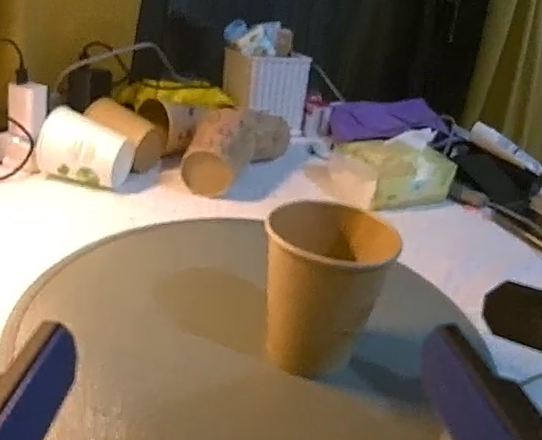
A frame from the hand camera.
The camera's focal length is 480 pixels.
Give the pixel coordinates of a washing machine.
not in frame

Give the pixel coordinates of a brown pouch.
no brown pouch in view

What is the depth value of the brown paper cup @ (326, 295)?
about 22.8cm

